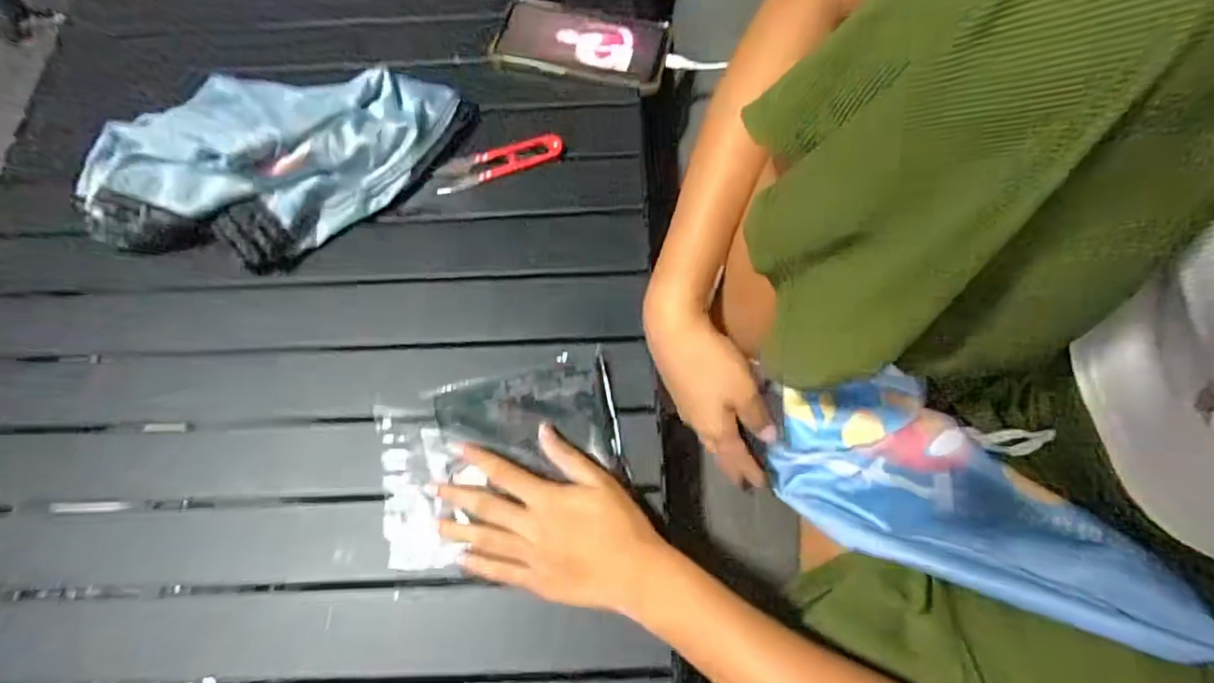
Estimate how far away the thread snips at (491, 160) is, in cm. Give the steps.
Edge pixels: (436, 188), (565, 146)
Physical size ≈ 12.2 cm
Size in pixels = √((565 − 436)² + (188 − 146)²) = 136 px
Focal length ≈ 560 px
Distance from the camera = focal length × physical size / size in pixels = 560 × 12.2 / 136 = 50.2 cm
